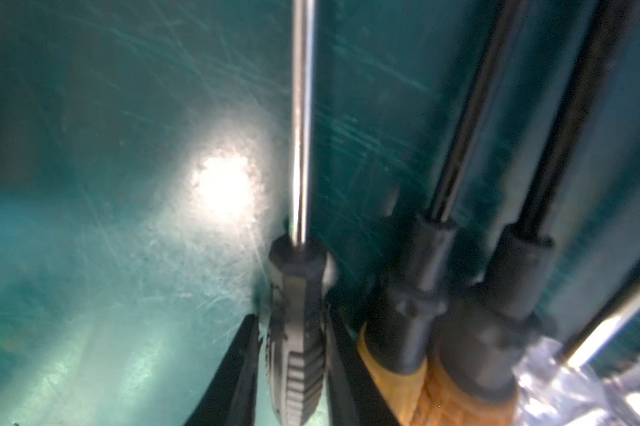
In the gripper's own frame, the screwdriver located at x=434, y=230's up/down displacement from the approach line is 5 centimeters up.
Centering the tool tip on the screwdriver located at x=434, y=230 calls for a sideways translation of 3 centimeters to the right.
